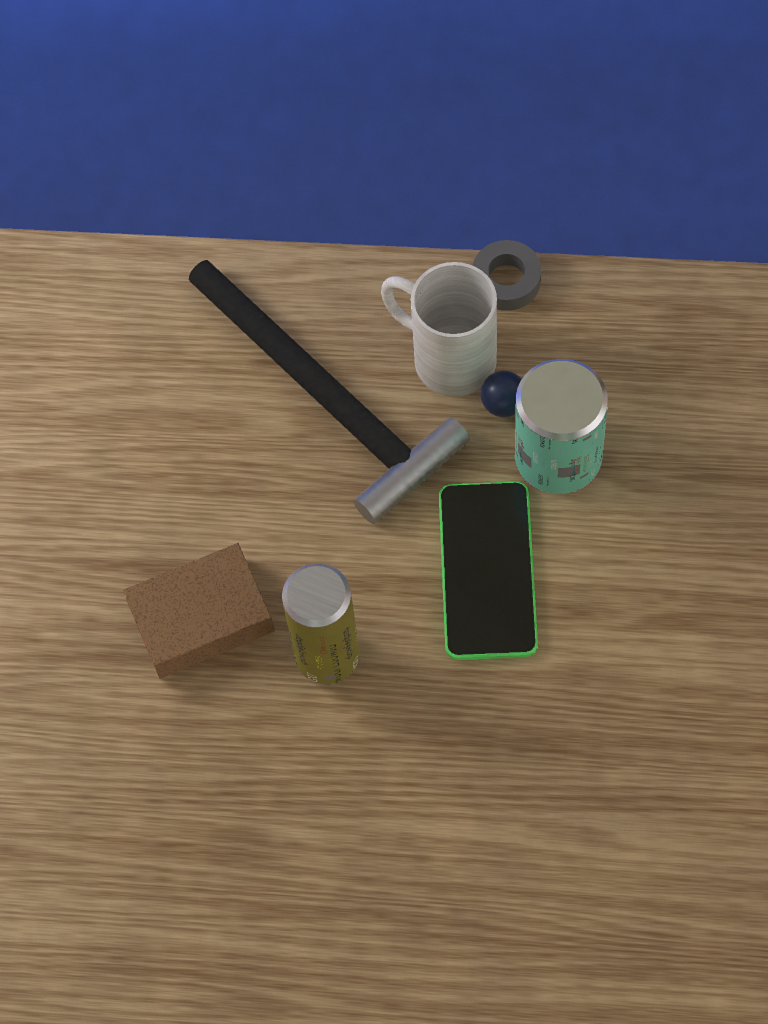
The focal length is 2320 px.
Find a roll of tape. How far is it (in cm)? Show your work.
Location: (515, 259)
Endpoints: (495, 242), (528, 303)
Size in the image = √((528 − 495)² + (303 − 242)²) = 69 px
Actual size ≈ 6.3 cm
Distance = focal length × actual size / size in the image = 2320 × 6.3 / 69 = 211.8 cm
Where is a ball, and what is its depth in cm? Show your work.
Location: (500, 393)
Endpoints: (495, 415), (503, 371)
Size in the image = √((503 − 495)² + (415 − 371)²) = 45 px
Actual size ≈ 3.7 cm
Distance = focal length × actual size / size in the image = 2320 × 3.7 / 45 = 190.8 cm
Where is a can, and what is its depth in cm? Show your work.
Location: (321, 623)
Endpoints: (289, 629), (354, 618)
Size in the image = √((354 − 289)² + (629 − 618)²) = 66 px
Actual size ≈ 5.1 cm
Distance = focal length × actual size / size in the image = 2320 × 5.1 / 66 = 179.3 cm
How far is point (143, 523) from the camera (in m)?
1.960
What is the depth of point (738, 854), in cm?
182.0
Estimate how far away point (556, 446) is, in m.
1.869
